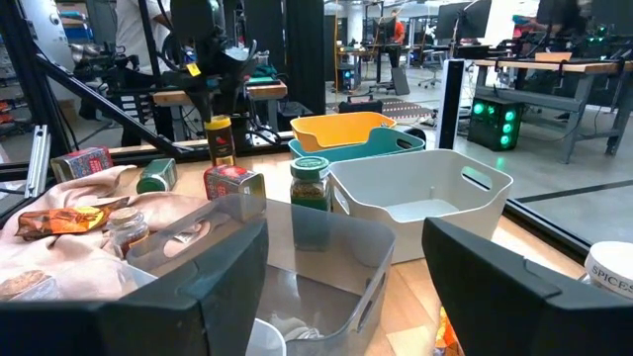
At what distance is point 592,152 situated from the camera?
3.14m

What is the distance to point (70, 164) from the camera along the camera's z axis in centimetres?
57.8

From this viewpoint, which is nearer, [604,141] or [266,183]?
[266,183]

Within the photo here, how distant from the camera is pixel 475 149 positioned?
3356 mm

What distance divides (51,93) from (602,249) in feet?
2.77

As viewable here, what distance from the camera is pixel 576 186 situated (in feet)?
8.13

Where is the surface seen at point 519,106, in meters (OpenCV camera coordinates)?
(1.997, -0.701, 3.110)

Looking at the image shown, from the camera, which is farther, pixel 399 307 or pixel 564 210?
pixel 564 210

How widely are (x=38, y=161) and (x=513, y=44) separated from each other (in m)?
3.53

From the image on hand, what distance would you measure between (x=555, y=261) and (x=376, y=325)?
0.732ft

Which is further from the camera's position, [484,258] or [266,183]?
[266,183]

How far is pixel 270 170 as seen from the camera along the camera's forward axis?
2.258 feet

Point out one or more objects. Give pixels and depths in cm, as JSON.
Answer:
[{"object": "yellow jar", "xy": [220, 139], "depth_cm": 56.3}]

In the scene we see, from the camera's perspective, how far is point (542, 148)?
3309 mm

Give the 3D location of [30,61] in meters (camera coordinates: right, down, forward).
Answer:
(-0.530, -0.215, 0.588)

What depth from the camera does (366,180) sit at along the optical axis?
469 mm

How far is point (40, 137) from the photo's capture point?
0.60 meters

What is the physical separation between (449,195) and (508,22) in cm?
352.1
